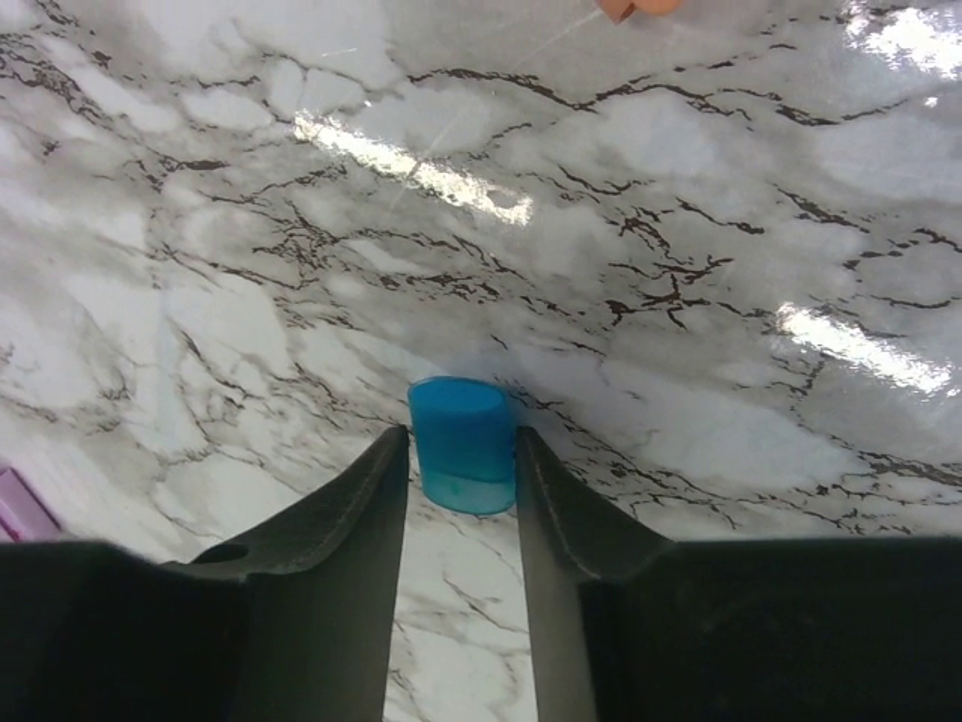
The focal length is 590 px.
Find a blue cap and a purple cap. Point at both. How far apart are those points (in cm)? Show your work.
Blue cap: at (462, 420), depth ≈ 13.8 cm
Purple cap: at (24, 519), depth ≈ 26.2 cm
Gap across the image ≈ 20.9 cm
Depth gap = 26.2 − 13.8 = 12.4 cm
Distance = √(gap across the image² + depth gap²) = √(20.9² + 12.4²) = 24.3 cm
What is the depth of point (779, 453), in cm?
12.9
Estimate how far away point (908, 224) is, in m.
0.100
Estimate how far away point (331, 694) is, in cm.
7.2
